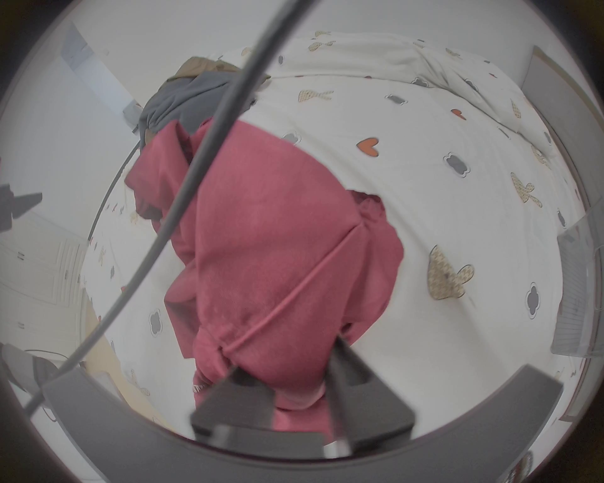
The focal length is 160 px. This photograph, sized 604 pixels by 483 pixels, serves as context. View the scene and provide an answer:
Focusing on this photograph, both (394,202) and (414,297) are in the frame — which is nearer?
(414,297)

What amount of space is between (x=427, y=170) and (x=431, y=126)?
12.2 cm

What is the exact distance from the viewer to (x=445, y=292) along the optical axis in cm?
13.0

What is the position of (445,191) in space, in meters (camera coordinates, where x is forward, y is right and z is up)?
(0.164, 0.186, 0.065)

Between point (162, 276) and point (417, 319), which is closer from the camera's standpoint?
point (417, 319)

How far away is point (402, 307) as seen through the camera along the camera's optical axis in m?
0.138

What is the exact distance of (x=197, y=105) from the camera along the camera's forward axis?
254mm

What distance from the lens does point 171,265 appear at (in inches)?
8.54

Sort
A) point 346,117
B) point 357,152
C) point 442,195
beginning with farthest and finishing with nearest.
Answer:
1. point 346,117
2. point 357,152
3. point 442,195

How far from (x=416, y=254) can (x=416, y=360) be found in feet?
0.354

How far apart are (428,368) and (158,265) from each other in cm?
40.0

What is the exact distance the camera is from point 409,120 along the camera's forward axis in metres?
0.214

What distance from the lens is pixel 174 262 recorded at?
0.217 m

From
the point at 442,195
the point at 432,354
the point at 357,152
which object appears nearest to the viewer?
the point at 432,354

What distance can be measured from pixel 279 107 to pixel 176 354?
495 millimetres

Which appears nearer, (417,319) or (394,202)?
(417,319)

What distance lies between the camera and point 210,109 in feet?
0.908

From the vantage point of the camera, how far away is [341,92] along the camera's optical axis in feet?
0.915

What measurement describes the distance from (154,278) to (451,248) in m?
0.432

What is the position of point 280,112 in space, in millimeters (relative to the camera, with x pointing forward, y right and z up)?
(289, -45, 272)

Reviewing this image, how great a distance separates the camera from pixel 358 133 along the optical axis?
223mm

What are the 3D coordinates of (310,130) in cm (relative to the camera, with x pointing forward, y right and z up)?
(24.7, 1.6, 19.2)

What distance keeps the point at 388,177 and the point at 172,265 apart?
0.339 metres
